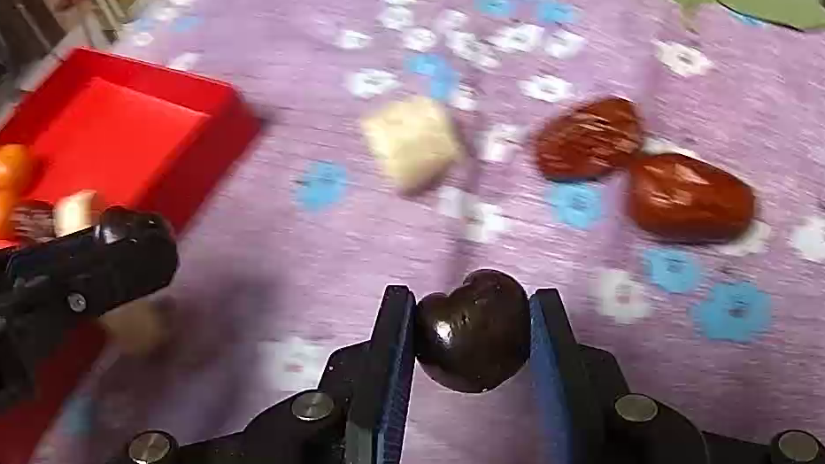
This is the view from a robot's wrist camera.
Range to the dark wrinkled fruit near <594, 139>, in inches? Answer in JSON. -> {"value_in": 7.7}
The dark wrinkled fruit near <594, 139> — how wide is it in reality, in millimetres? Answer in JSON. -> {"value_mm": 27}
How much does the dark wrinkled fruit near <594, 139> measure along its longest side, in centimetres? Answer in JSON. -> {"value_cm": 4.2}
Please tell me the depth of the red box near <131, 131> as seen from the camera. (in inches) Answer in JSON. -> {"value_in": 12.1}
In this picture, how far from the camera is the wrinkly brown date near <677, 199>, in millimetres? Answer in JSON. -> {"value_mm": 165}
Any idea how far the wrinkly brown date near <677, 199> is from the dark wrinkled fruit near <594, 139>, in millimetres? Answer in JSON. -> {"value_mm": 42}
